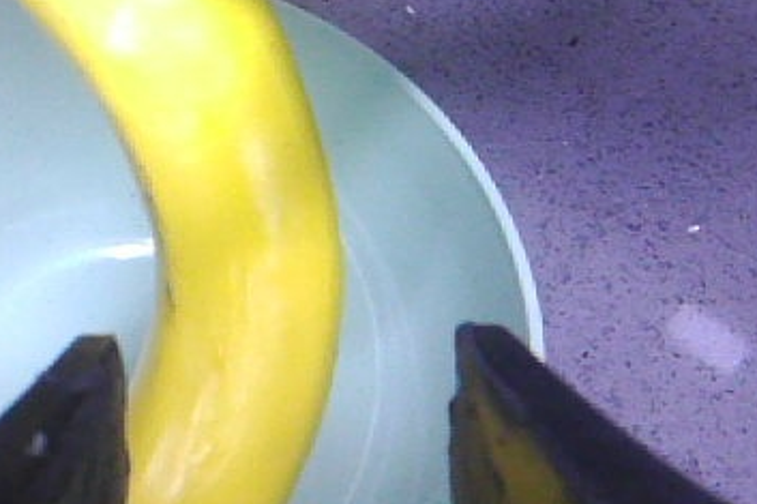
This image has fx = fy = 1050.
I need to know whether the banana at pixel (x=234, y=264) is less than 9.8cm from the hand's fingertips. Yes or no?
yes

